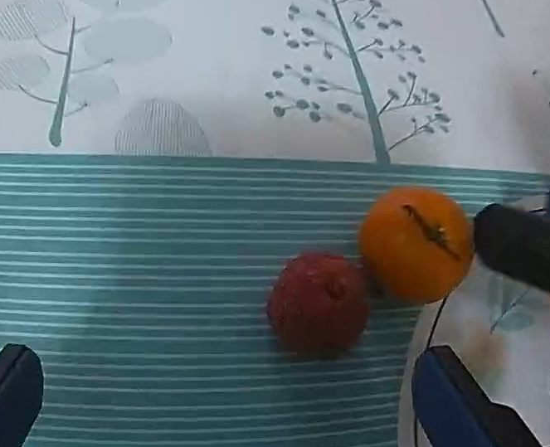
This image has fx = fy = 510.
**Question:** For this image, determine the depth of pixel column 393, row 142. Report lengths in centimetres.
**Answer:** 20.6 centimetres

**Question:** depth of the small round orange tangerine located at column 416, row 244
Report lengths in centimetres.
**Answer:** 15.3 centimetres

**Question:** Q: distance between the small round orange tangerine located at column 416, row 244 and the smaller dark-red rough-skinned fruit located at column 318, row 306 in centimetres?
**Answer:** 3.7 centimetres

